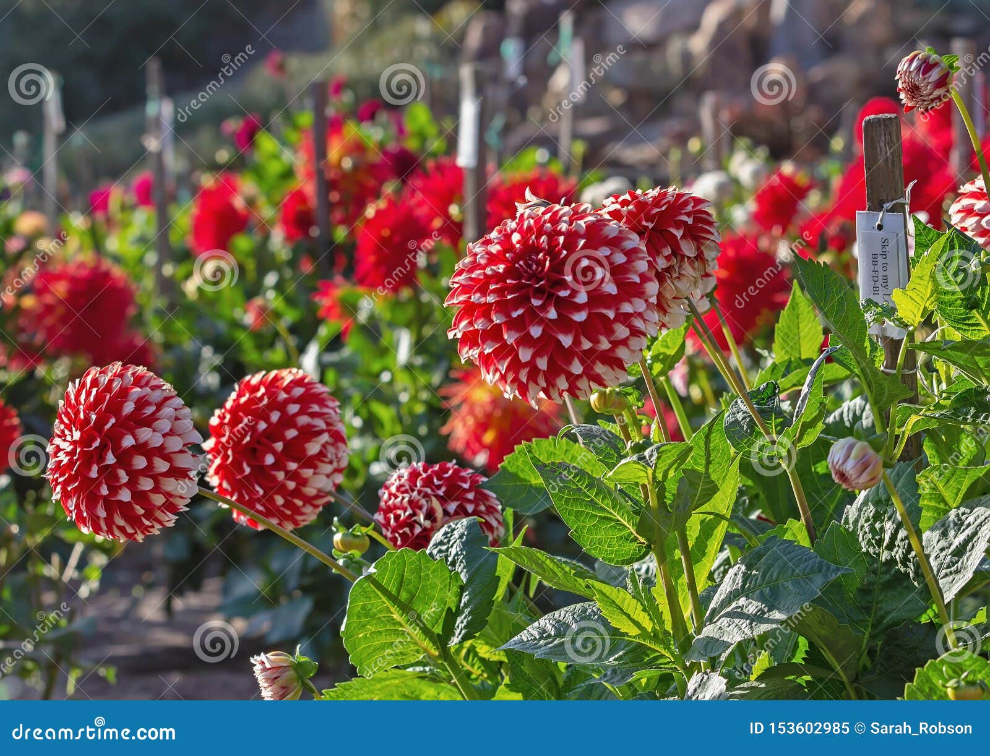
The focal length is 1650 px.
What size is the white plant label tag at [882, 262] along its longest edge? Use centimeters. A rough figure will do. 11 centimeters
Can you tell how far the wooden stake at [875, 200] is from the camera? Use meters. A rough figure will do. 1.44 meters
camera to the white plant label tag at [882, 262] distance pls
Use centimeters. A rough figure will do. 142 centimeters
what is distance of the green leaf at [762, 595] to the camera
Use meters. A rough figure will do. 1.22 meters
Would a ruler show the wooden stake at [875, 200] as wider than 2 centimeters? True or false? true
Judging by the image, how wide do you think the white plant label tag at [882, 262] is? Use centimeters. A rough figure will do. 4 centimeters
